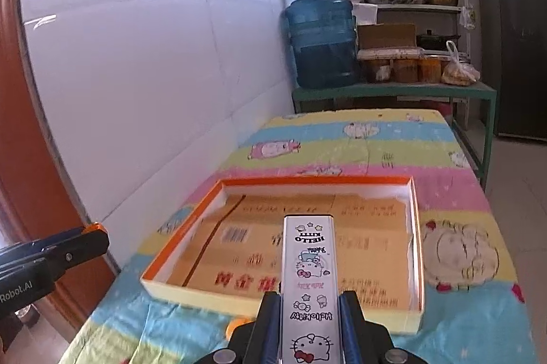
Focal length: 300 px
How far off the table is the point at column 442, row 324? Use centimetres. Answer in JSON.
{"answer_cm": 0.0}
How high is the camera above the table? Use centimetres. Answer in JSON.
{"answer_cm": 23.4}
